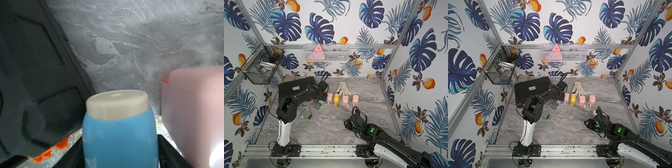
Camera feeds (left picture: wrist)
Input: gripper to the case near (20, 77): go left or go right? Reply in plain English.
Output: To reach the case near (20, 77), the hand has to go left.
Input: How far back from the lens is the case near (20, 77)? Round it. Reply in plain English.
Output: The case near (20, 77) sits 0.06 m from the camera.
